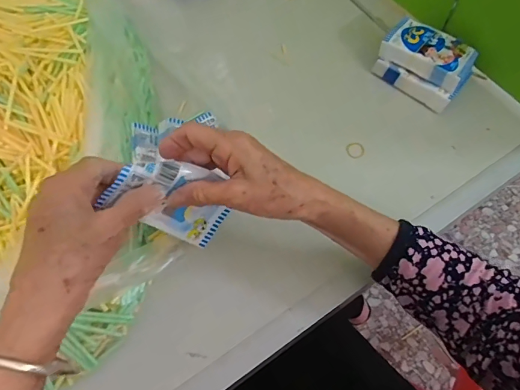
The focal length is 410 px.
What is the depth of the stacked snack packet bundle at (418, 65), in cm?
52.3
